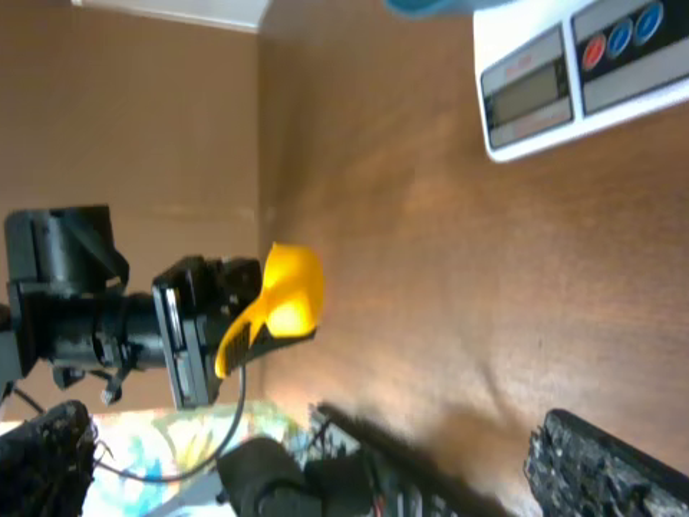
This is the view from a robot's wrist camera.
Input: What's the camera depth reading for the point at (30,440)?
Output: It's about 0.072 meters away.
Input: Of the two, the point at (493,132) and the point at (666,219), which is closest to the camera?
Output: The point at (666,219) is closer.
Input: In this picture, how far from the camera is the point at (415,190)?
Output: The depth is 0.449 meters.
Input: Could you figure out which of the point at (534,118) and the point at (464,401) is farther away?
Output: The more distant is the point at (464,401).
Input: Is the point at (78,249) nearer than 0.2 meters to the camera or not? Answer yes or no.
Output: no
